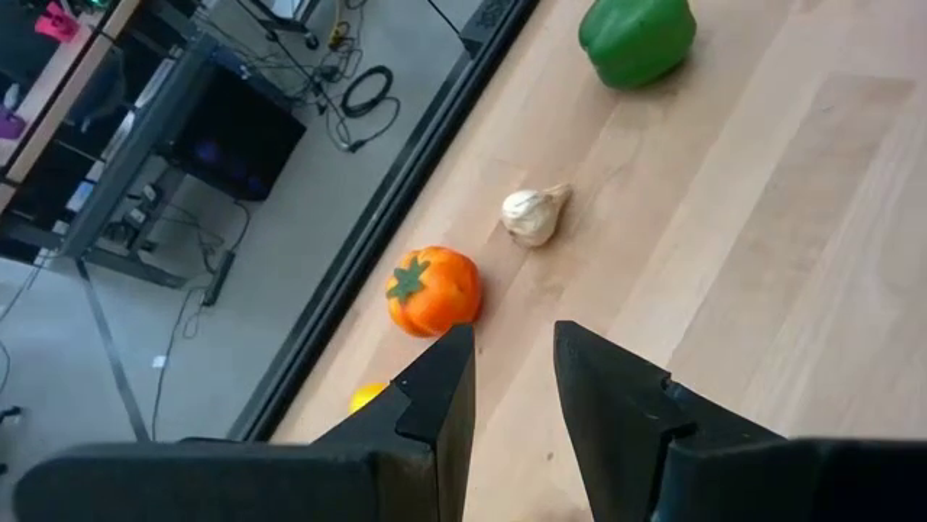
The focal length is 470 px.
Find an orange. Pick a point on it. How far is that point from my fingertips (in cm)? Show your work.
Where the fingertips would meet: pixel (510, 347), depth: about 11.0 cm
Orange: pixel (432, 290), depth: about 37.2 cm
Ahead = object depth - fingertip depth = 37.2 - 11.0 = 26.2 cm
Right of the fingertips: about -3.8 cm
Down from the fingertips: about 0.1 cm
Straight-line distance = sqrt(ahead^2 + right^2 + down^2) = sqrt(26.2^2 + (-3.8)^2 + 0.1^2) = 26.5 cm
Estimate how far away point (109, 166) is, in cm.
223.8
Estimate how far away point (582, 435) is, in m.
0.086
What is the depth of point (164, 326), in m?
2.485
